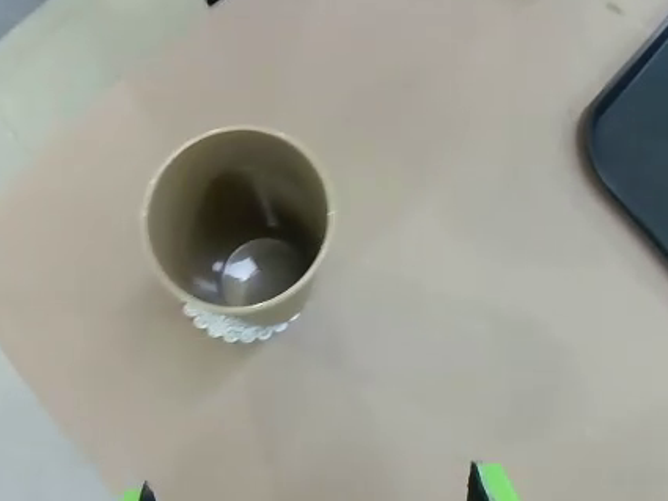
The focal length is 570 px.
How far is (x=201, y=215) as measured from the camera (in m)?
0.316

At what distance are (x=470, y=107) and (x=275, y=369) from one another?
0.254m

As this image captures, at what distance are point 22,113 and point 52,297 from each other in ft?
4.083

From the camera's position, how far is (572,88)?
45.2cm

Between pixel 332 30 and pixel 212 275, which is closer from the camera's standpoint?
pixel 212 275

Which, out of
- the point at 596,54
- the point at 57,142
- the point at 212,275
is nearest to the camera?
the point at 212,275

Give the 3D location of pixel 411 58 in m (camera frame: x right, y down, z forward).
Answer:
(0.063, -0.158, 0.450)

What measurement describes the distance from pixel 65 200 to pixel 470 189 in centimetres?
31.2

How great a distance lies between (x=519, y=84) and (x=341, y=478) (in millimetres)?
343

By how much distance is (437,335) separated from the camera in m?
0.397

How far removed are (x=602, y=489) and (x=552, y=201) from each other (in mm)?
227

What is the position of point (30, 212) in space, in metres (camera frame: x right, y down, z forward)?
(-0.238, -0.034, 0.405)

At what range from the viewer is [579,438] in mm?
383

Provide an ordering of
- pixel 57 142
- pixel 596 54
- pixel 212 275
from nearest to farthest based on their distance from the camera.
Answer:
1. pixel 212 275
2. pixel 57 142
3. pixel 596 54

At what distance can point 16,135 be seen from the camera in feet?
4.454

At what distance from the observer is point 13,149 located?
4.423 feet

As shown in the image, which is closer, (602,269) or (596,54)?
(602,269)

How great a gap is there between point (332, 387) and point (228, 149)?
0.620 ft

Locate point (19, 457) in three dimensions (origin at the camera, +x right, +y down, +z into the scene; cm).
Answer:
(-75.8, 48.5, 115.9)

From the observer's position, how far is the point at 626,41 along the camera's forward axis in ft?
1.540

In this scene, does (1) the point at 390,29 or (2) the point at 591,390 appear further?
(1) the point at 390,29

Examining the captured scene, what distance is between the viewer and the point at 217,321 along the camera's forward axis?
377 mm

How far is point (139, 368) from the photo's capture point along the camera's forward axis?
0.382m
